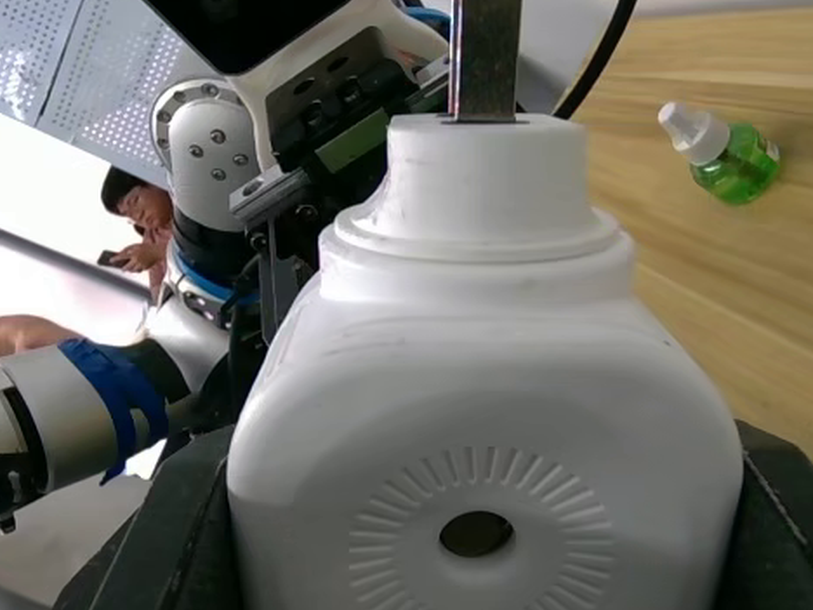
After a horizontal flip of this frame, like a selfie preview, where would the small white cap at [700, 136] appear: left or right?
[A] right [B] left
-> B
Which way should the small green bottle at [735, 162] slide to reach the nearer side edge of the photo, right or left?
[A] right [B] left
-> A
